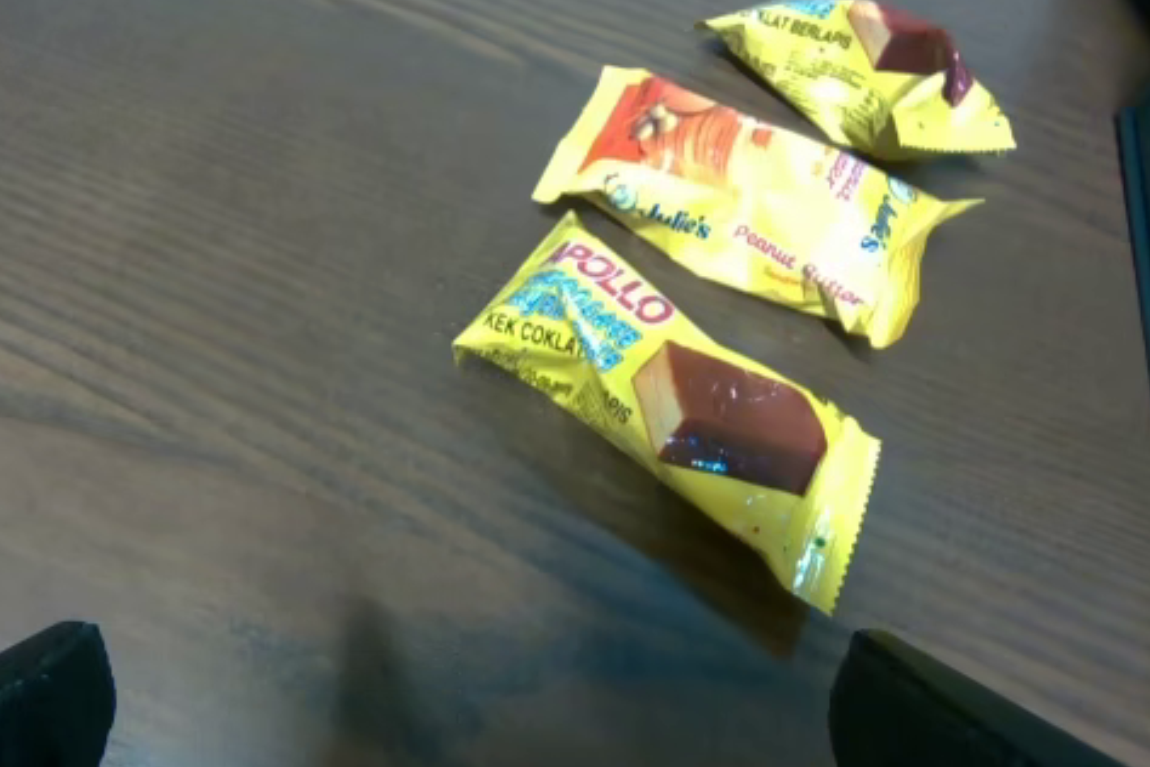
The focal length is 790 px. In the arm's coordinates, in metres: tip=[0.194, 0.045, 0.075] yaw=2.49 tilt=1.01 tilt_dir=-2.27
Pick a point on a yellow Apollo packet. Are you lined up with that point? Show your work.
Yellow Apollo packet: pixel (738, 438)
Going straight down, the gripper lands at: (427, 755)
Offset right in the picture ≈ 0.070 m
Offset up in the picture ≈ 0.068 m
Picture right, in the arm's axes = (cos(yaw), sin(yaw)) = (cos(2.49), sin(2.49)) = (-0.795, 0.606)
Picture up, in the arm's axes = (-sin(yaw), cos(yaw)) = (-0.606, -0.795)
Move = offset right × picture right + offset up × picture up = 0.070 × (-0.795, 0.606) + 0.068 × (-0.606, -0.795) = (-0.097, -0.012) m
New position = tip + move = (0.194, 0.045) + (-0.097, -0.012) = (0.097, 0.033) m
Length of the move = √((-0.097)² + (-0.012)²) = 0.098 m
Lined up (within 0.02 m)? 0.098 ≥ 0.02, so no
